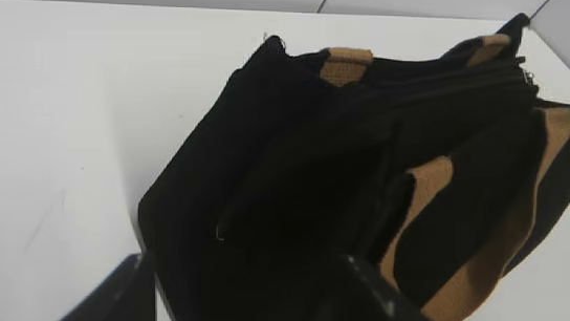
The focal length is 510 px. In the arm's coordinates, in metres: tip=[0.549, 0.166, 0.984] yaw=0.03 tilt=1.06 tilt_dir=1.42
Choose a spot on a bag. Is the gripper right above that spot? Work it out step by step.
Bag: pixel (319, 235)
Spot straight below the gripper: below the image
Gap right in the image ≈ 0.059 m
Gap up in the image ≈ 0.062 m
Image right, in the arm's axes = (cos(yaw), sin(yaw)) = (cos(0.03), sin(0.03)) = (1.000, 0.030)
Image up, in the arm's axes = (-sin(yaw), cos(yaw)) = (-0.030, 1.000)
Move = gap right × image right + gap up × image up = 0.059 × (1.000, 0.030) + 0.062 × (-0.030, 1.000) = (0.057, 0.064) m
Target = tip + move = (0.549, 0.166) + (0.057, 0.064) = (0.606, 0.230) m
Length of the move = √(0.057² + 0.064²) = 0.086 m
Lined up (within 0.02 m)? 0.086 ≥ 0.02, so no
